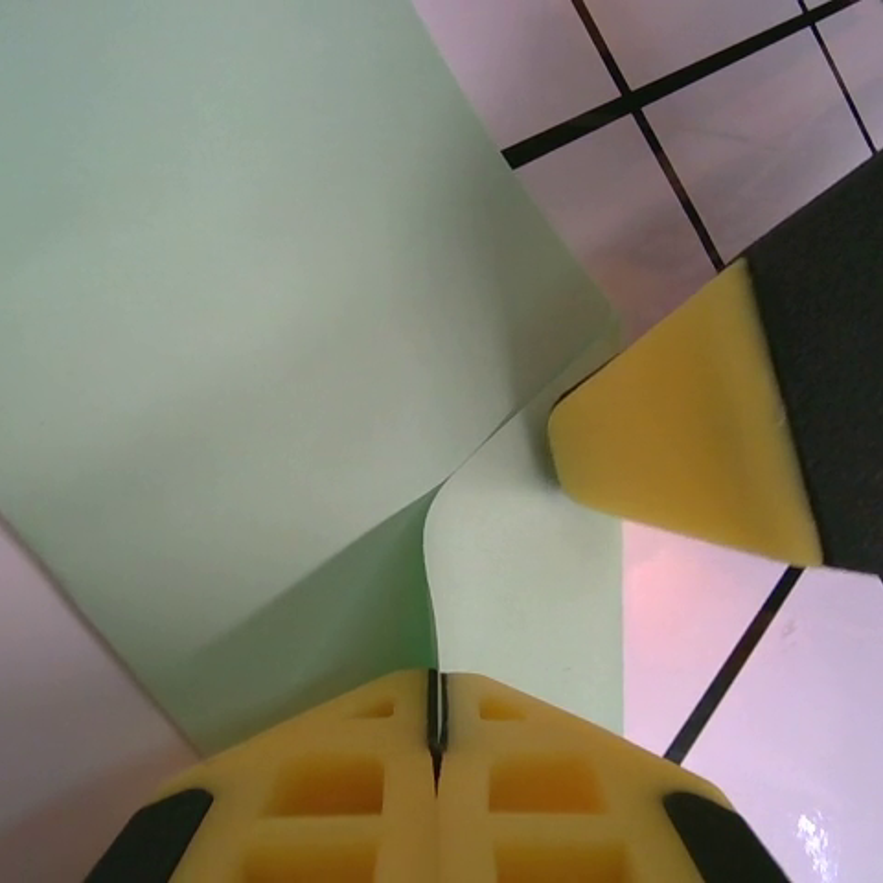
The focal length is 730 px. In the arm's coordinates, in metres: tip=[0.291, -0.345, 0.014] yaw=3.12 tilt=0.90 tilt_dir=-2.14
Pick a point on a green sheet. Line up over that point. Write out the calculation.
Green sheet: pixel (203, 271)
Going straight down, the gripper lands at: (413, 707)
Gap right in the picture ≈ -0.033 m
Gap up in the picture ≈ 0.054 m
Picture right, in the arm's axes = (cos(yaw), sin(yaw)) = (cos(3.12), sin(3.12)) = (-1.000, 0.022)
Picture up, in the arm's axes = (-sin(yaw), cos(yaw)) = (-0.022, -1.000)
Move = gap right × picture right + gap up × picture up = -0.033 × (-1.000, 0.022) + 0.054 × (-0.022, -1.000) = (0.032, -0.055) m
New position = tip + move = (0.291, -0.345) + (0.032, -0.055) = (0.323, -0.400) m
Distance to move = √(0.032² + (-0.055)²) = 0.064 m
Lined up already (within 0.02 m)? 0.064 ≥ 0.02, so no
